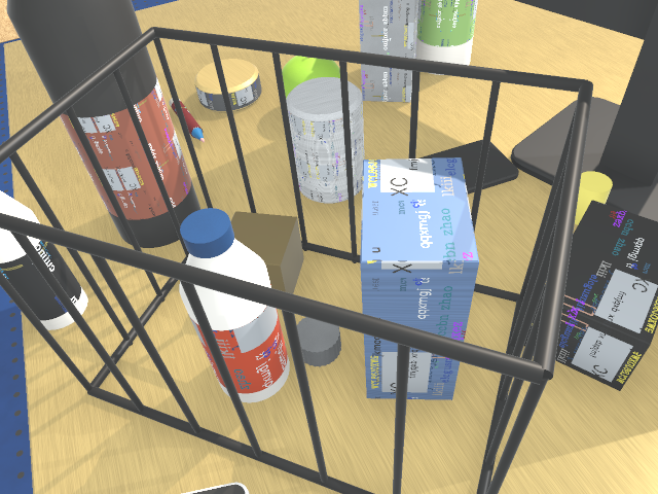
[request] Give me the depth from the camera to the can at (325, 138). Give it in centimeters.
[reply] 50.9 centimetres.
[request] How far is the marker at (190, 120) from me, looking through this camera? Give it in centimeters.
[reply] 67.5 centimetres.
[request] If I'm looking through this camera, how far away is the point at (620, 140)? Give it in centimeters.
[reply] 54.0 centimetres.
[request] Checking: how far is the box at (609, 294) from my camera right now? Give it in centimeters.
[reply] 39.0 centimetres.
